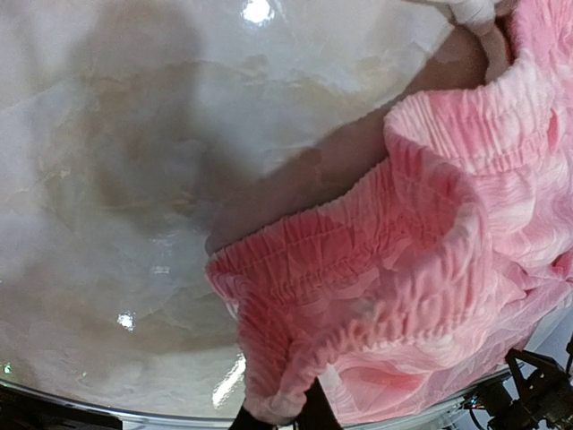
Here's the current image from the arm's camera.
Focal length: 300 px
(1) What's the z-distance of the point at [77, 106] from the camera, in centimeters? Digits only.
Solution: 7.4
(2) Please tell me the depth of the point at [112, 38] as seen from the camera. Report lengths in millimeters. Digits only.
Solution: 67
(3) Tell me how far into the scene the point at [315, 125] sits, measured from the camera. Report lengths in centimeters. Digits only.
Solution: 9.8
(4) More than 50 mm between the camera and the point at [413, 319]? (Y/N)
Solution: Y
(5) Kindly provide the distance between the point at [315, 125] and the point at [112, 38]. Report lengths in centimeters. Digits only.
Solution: 7.0
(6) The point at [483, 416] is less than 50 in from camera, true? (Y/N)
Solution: Y
